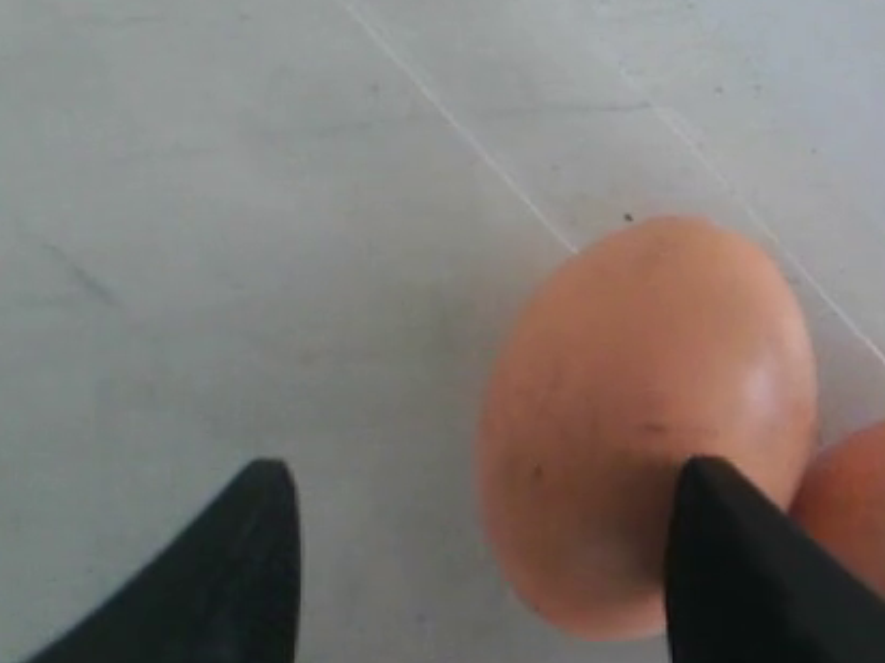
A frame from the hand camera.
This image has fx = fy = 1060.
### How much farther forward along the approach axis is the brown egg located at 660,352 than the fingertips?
Approximately 0.5 in.

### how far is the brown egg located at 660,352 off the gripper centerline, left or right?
That's 0.8 in right.

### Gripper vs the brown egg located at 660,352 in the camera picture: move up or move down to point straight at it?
I'd say up.

